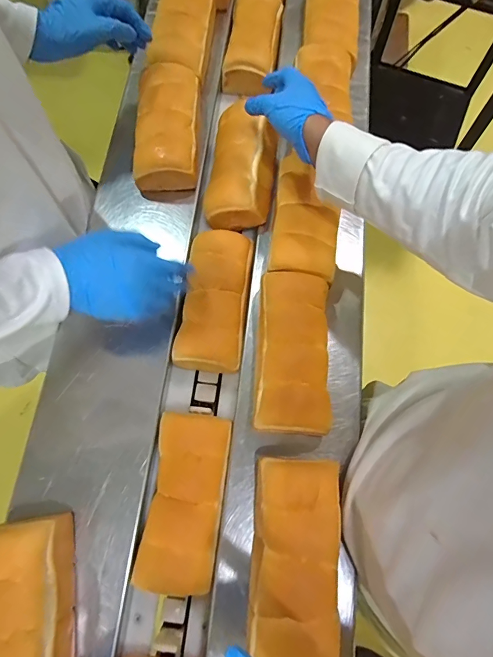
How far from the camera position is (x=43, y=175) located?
425mm

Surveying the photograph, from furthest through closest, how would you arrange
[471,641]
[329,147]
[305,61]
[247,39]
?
[247,39] → [305,61] → [329,147] → [471,641]

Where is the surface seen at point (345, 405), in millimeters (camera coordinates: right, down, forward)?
(125, 97, 498)

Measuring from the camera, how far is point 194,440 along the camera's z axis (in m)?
0.458

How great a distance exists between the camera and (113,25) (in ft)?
1.640

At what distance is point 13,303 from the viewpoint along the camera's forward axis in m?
0.382

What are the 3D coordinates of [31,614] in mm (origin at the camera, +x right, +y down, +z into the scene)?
(-207, 275, 380)

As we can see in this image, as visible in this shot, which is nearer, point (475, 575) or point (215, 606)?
point (475, 575)

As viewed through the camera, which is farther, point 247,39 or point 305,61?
point 247,39

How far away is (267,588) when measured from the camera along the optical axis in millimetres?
384

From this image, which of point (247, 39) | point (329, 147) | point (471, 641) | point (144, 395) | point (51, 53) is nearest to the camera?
point (471, 641)

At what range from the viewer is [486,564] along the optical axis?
23.3 centimetres

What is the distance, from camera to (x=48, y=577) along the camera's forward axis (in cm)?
40.5

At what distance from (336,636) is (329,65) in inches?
28.24

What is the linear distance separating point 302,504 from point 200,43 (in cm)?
69.1

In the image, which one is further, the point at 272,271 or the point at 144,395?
the point at 144,395

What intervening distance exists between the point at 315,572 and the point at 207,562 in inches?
5.16

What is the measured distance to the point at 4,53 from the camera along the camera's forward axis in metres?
0.362

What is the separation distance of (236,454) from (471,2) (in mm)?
1039

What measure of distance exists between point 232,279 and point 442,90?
1.506 m

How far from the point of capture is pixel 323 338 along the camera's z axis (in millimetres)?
462

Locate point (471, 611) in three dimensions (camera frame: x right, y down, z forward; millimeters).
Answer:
(134, 169, 236)

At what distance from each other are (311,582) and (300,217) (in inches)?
16.13
